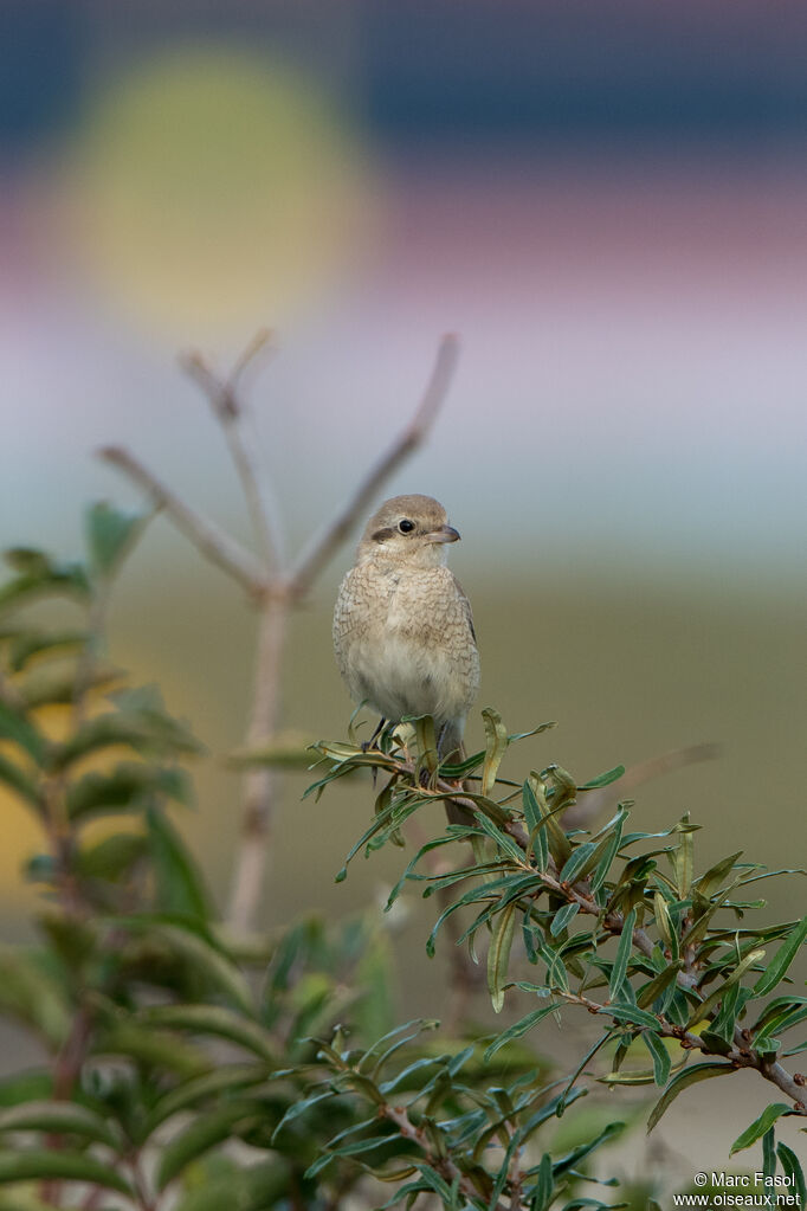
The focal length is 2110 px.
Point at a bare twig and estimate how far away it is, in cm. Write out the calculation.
Position in the image: (270, 575)
Opposite edges: (231, 925), (265, 333)
Apparent size = √((265 − 231)² + (925 − 333)²) = 593 px
Actual size ≈ 35.8 cm
Depth = focal length × actual size ÷ apparent size = 2110 × 35.8 ÷ 593 = 127.4 cm
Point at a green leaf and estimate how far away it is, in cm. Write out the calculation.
Position in the image: (129, 730)
Opposite edges: (56, 746), (181, 723)
Apparent size = √((181 − 56)² + (746 − 723)²) = 127 px
Actual size ≈ 7.3 cm
Depth = focal length × actual size ÷ apparent size = 2110 × 7.3 ÷ 127 = 121.3 cm
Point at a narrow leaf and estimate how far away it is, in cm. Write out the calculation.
Position in the image: (499, 955)
Opposite edges: (494, 1011), (508, 903)
Apparent size = √((508 − 494)² + (1011 − 903)²) = 109 px
Actual size ≈ 4.5 cm
Depth = focal length × actual size ÷ apparent size = 2110 × 4.5 ÷ 109 = 87.1 cm
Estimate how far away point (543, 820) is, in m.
0.841
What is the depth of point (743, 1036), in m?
0.841
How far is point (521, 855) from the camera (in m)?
0.853
